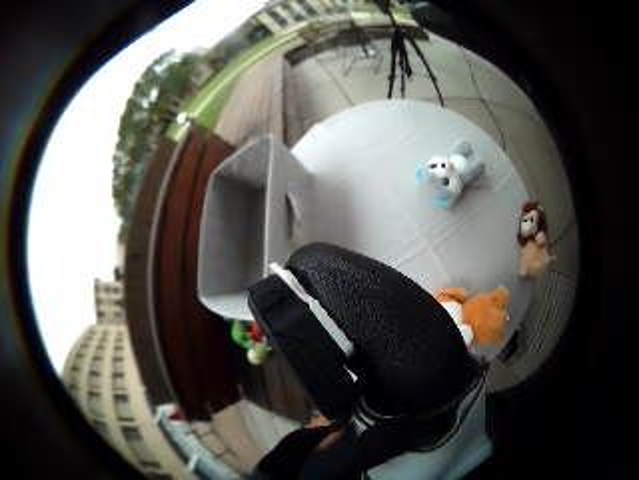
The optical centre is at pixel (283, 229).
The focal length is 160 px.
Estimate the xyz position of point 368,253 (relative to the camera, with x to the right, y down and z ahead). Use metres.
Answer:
(0.164, 0.045, 0.277)

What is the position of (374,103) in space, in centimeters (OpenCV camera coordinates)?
(25.1, -35.4, 31.0)

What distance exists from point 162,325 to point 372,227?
106.4 centimetres

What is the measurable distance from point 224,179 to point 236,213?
10.8 centimetres

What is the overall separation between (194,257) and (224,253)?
647 mm

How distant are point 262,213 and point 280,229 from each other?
19.2cm

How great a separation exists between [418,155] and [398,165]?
54 mm

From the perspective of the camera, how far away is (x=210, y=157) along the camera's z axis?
3.782 feet

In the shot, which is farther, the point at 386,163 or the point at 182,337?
the point at 182,337

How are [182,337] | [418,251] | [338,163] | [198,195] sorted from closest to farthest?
[418,251]
[338,163]
[182,337]
[198,195]

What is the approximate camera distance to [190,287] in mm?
819

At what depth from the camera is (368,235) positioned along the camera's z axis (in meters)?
0.282

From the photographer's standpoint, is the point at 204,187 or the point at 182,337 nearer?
the point at 182,337

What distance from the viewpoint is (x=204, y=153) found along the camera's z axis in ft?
3.666

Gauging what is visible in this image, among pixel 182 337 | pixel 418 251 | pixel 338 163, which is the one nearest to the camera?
pixel 418 251

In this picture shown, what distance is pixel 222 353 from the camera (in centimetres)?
79.5

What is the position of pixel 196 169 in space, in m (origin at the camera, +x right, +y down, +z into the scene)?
(-0.668, -0.467, 1.039)

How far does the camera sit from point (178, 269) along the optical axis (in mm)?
802

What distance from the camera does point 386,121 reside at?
28.7 cm

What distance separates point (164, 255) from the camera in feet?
2.509

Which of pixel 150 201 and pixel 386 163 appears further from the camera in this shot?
pixel 150 201

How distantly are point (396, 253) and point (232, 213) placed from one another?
41.7 centimetres

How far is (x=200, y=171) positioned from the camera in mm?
1062
